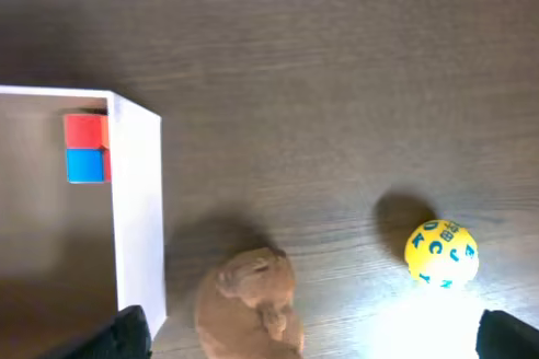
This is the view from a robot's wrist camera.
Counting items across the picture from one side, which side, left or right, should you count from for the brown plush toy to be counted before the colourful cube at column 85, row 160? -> Right
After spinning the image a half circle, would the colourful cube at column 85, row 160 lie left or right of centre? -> Right
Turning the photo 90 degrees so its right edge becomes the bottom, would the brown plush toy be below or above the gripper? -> Above
